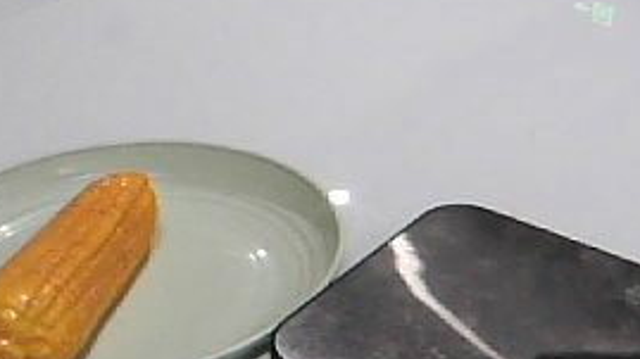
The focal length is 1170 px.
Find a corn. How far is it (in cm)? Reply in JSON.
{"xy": [53, 295], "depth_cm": 46.6}
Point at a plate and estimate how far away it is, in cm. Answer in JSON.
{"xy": [248, 231], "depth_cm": 57.7}
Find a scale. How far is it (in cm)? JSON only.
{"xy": [481, 291], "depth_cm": 48.9}
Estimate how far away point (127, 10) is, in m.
0.855
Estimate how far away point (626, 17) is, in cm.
88.5
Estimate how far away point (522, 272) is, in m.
0.502
